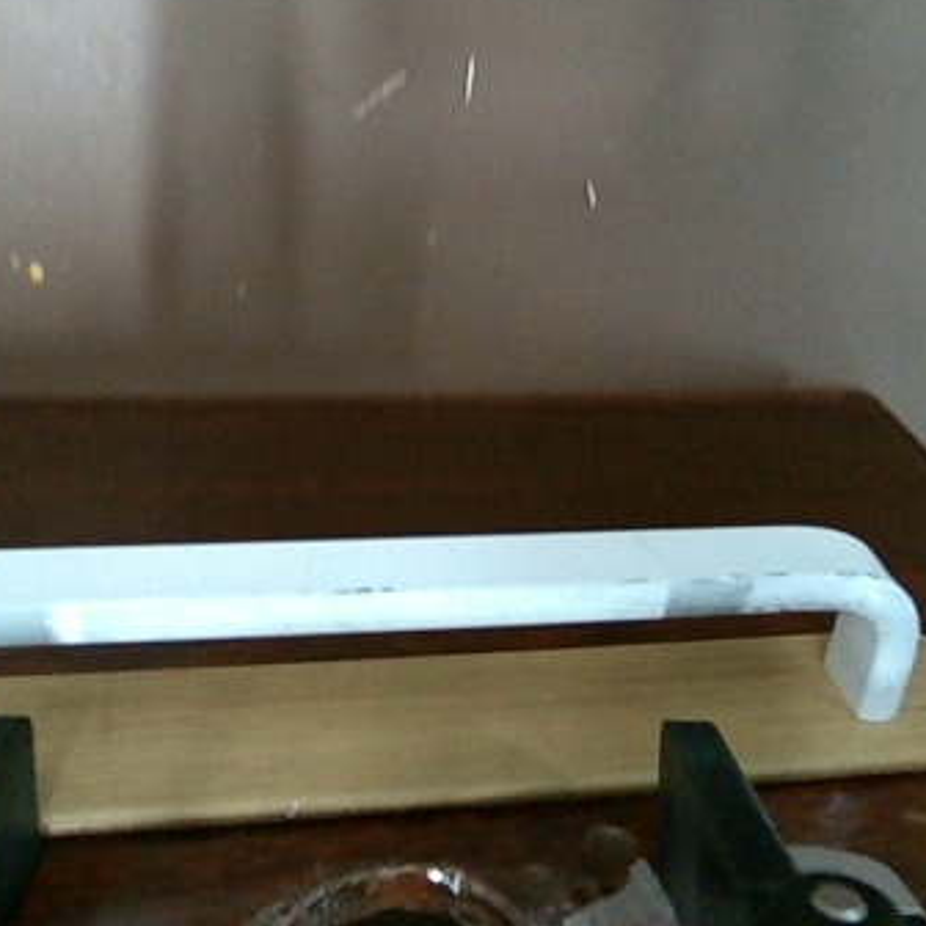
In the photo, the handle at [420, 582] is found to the right of the gripper.
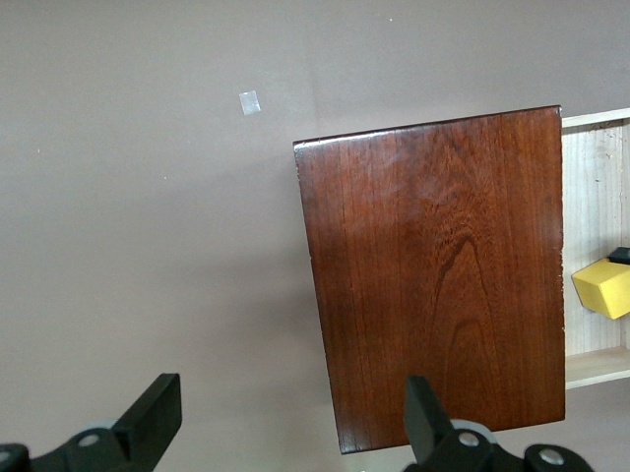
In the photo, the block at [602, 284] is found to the right of the gripper.
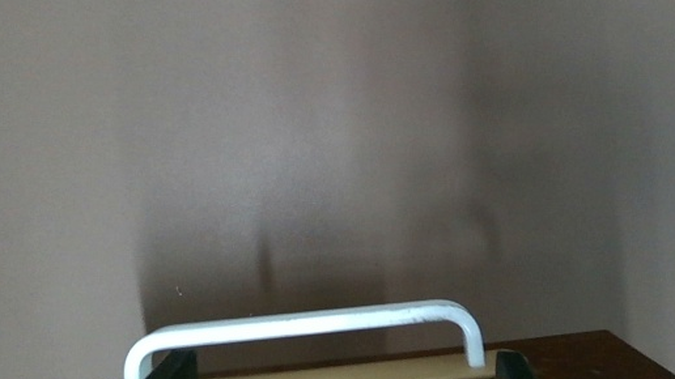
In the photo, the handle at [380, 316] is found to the right of the gripper.
